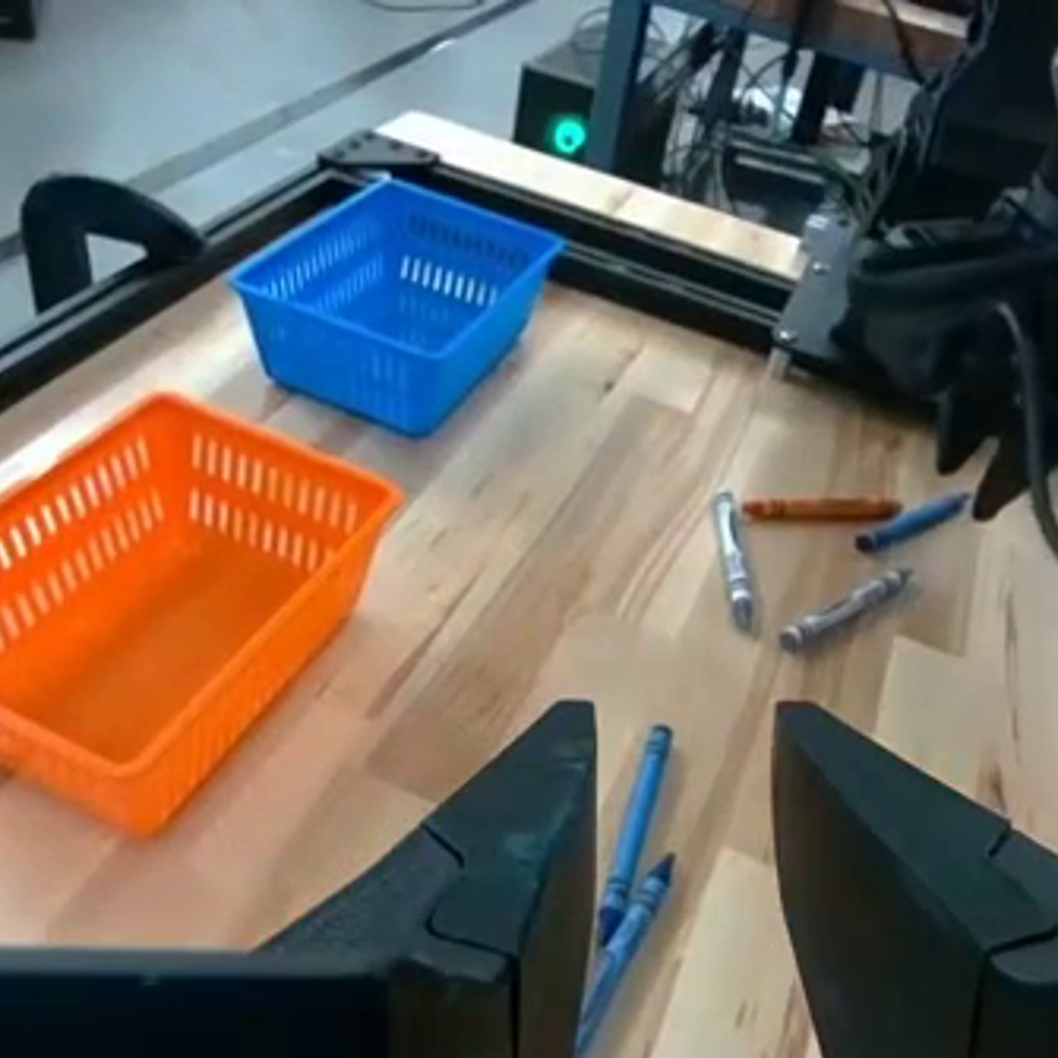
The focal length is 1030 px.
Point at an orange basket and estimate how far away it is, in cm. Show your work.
Position in the image: (124, 601)
Edges: (20, 483), (271, 704)
Apparent size = √((271 - 20)² + (704 - 483)²) = 334 px
True size ≈ 11.6 cm
Distance = focal length · true size / apparent size = 1030 · 11.6 / 334 = 35.8 cm
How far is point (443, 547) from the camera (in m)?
0.450
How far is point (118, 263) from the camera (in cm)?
56.6
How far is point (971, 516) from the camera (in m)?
0.490
